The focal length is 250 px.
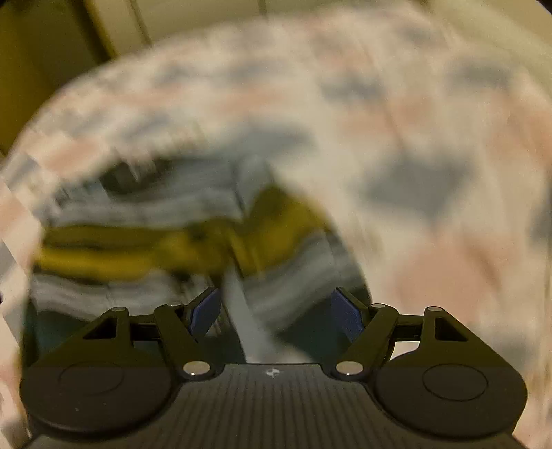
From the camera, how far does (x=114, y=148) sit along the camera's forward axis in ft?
1.47

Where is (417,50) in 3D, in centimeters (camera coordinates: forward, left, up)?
(37.2, -29.7, 38.0)

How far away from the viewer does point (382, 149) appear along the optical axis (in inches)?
13.59

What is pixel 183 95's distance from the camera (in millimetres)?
512

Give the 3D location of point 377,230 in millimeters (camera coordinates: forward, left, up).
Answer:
(297, -125, 5)

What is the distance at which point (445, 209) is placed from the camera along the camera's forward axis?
28.5 cm

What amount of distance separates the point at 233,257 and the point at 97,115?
628 mm

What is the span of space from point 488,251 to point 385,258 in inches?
5.55

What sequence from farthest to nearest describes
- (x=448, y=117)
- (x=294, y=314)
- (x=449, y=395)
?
1. (x=448, y=117)
2. (x=294, y=314)
3. (x=449, y=395)

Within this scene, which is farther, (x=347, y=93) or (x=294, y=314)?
(x=347, y=93)

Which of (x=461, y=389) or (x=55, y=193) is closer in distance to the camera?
(x=461, y=389)

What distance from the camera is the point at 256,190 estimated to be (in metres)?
0.32

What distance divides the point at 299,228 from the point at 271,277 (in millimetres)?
61

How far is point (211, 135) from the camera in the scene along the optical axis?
0.42m

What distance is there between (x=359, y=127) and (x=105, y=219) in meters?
0.44

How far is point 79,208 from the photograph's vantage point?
1.224 feet

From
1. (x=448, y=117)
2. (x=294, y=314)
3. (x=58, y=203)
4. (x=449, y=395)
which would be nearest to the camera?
(x=449, y=395)

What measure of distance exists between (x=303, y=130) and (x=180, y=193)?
0.709 feet

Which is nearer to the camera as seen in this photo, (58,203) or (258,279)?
(258,279)

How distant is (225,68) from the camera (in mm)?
545

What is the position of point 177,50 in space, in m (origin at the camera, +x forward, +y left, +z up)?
(0.689, 0.336, 0.645)

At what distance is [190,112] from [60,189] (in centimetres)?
34.2

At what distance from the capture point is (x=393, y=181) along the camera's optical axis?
1.051ft
